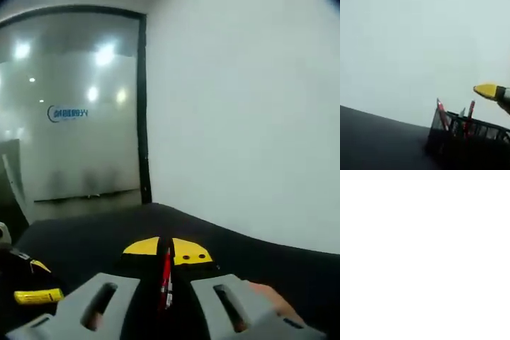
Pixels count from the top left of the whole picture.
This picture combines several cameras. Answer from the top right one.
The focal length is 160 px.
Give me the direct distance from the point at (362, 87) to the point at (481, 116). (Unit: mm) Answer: 566mm.
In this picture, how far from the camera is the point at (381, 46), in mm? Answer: 596mm.
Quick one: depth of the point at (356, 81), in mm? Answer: 576mm.
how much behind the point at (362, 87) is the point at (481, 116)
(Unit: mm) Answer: 158mm.
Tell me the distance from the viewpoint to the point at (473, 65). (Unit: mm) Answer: 713mm.
